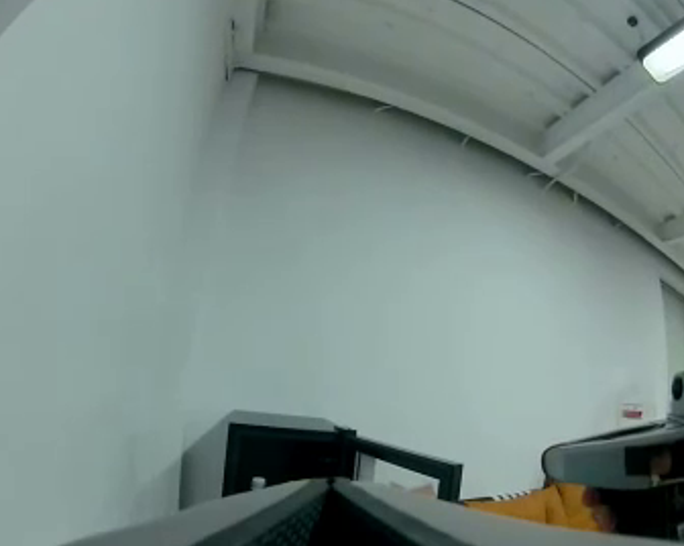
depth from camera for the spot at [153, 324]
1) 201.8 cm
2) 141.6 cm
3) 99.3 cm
3)

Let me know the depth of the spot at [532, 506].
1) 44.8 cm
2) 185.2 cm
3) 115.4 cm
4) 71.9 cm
3)

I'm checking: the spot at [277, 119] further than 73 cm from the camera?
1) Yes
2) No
1)

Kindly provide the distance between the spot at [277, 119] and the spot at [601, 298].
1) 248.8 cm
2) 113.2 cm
1)

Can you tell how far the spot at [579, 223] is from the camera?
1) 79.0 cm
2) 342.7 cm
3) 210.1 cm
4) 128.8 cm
3)

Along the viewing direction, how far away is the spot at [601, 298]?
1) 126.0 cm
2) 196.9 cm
2)

